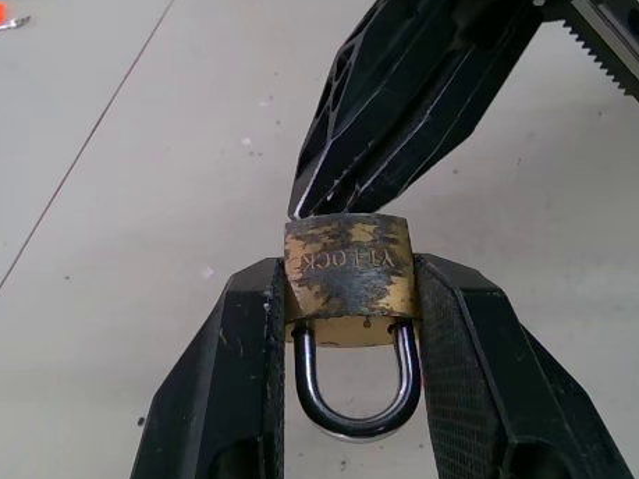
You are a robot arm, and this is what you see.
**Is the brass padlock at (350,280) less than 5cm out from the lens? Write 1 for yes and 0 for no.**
0

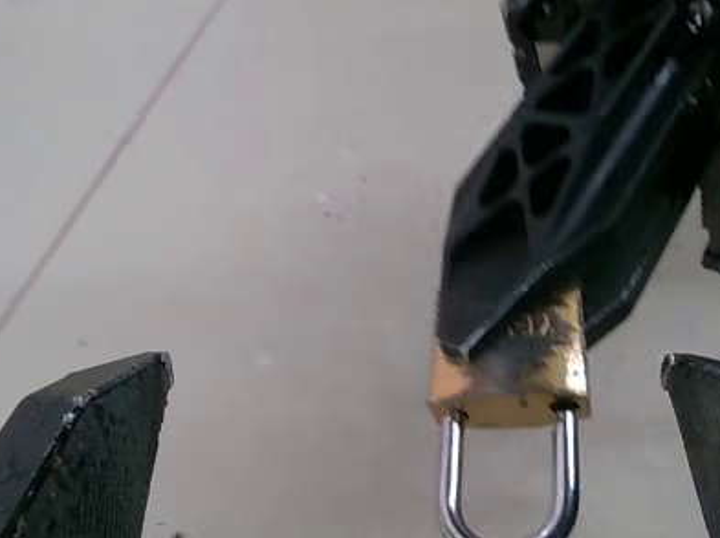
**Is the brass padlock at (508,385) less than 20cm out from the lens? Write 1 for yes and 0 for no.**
1

